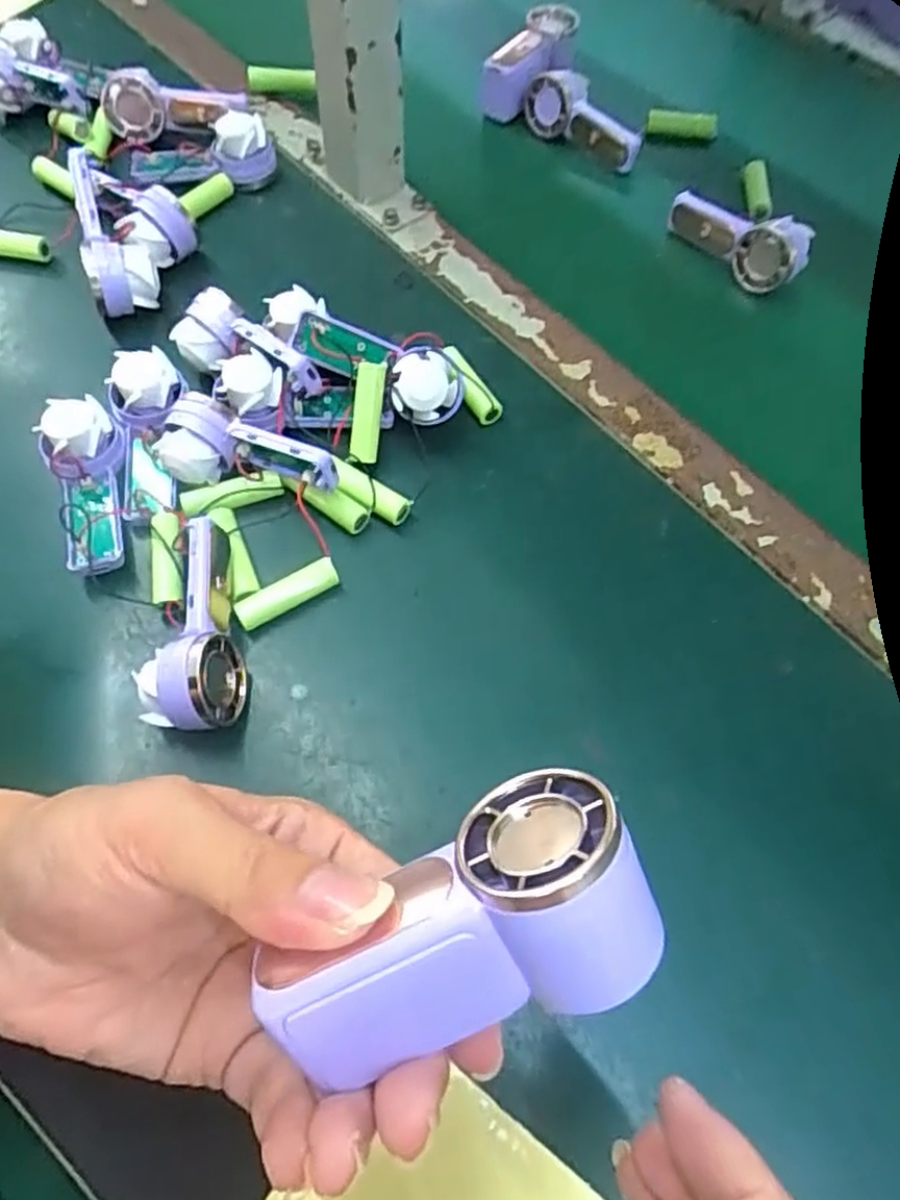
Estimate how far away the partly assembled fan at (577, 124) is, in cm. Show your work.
Edge pixels: (525, 92), (642, 143)
True size ≈ 8.9 cm
Size in pixels = sqrt((642 - 525)^2 + (143 - 92)^2) = 128 px
Focal length ≈ 750 px
Distance = focal length * true size / size in pixels = 750 * 8.9 / 128 = 52.1 cm
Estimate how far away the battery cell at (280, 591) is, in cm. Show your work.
Edge pixels: (238, 621), (336, 568)
True size ≈ 5.3 cm
Size in pixels = sqrt((336 - 238)^2 + (621 - 568)^2) = 111 px
Distance = focal length * true size / size in pixels = 750 * 5.3 / 111 = 35.8 cm
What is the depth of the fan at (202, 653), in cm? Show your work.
Edge pixels: (190, 521), (229, 728)
True size ≈ 9.3 cm
Size in pixels = sqrt((229 - 190)^2 + (728 - 521)^2) = 211 px
Distance = focal length * true size / size in pixels = 750 * 9.3 / 211 = 33.1 cm
